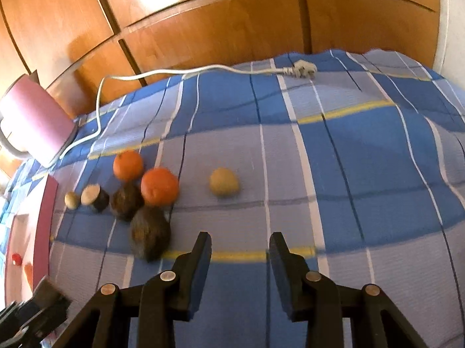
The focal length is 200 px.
If the photo were cut along a vertical line running between the tan round fruit at <225, 184> and the dark fruit at <149, 226>, which piece would hold the dark fruit at <149, 226>, the left or right one?
Answer:
Left.
If the dark fruit at <149, 226> slid into the tan round fruit at <225, 184>, which way would the tan round fruit at <225, 184> get knocked from the camera's view, right or left?
Answer:
Right.
A crop window starts centred on the image; to move it farther from the blue checked cloth at <379, 171>, should it slide right or left?
Answer:
Left.
